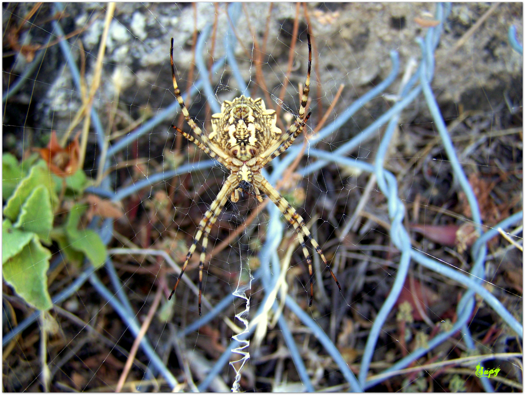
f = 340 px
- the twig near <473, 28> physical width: 2 millimetres
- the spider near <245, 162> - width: 31 millimetres
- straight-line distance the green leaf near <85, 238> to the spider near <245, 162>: 48 millimetres
